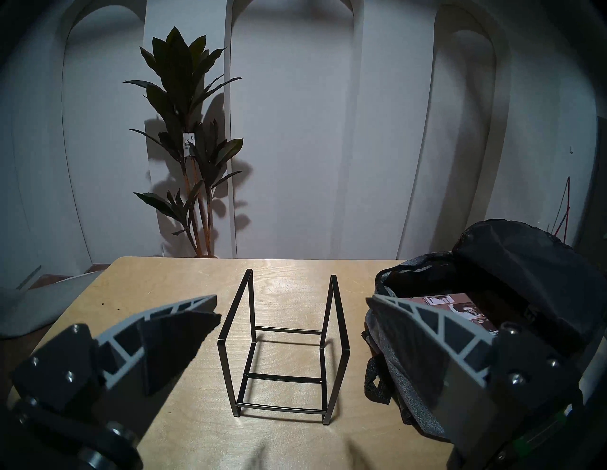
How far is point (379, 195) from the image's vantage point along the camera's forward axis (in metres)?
1.617

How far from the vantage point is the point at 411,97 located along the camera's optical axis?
1.362 metres

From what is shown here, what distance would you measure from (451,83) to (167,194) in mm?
2161

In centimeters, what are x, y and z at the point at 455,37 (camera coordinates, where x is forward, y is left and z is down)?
(135.2, -118.8, -148.4)

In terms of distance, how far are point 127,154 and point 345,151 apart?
152.1 cm

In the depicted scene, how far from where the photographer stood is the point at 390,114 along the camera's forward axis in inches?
54.95

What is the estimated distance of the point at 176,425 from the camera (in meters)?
0.225

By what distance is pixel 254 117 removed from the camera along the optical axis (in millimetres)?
1491

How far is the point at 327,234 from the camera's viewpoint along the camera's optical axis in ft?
6.248

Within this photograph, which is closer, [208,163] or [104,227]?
[208,163]

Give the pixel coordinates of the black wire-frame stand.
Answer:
(282, 354)

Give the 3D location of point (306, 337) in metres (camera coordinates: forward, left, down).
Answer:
(0.366, -0.012, 0.169)

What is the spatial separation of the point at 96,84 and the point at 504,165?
10.210 ft

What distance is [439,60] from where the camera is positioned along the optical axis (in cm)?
143.0

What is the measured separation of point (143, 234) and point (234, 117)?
113.3cm

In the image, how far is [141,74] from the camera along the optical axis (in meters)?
1.253

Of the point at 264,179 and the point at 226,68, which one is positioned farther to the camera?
the point at 264,179

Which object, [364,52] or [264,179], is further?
[264,179]
